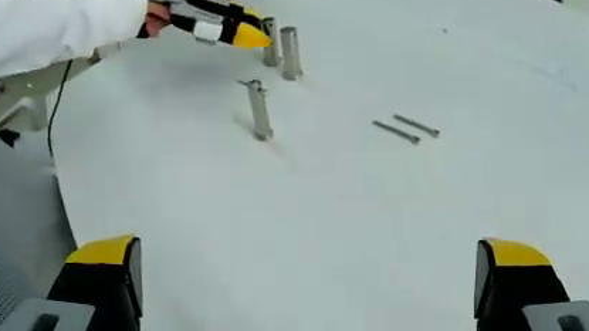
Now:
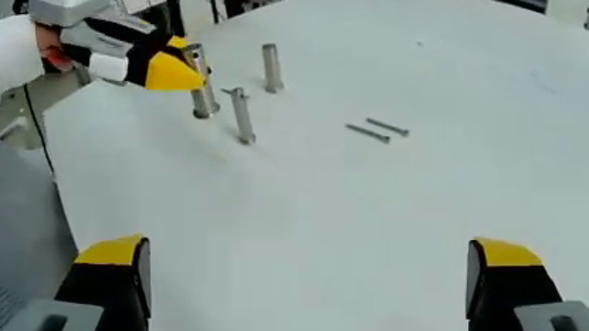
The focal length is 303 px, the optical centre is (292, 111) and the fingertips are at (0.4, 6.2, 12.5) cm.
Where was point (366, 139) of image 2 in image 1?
[392, 138]
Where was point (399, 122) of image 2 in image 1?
[428, 121]
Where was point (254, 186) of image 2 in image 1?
[270, 183]
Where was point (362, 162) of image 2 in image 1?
[385, 162]
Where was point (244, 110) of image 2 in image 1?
[262, 104]
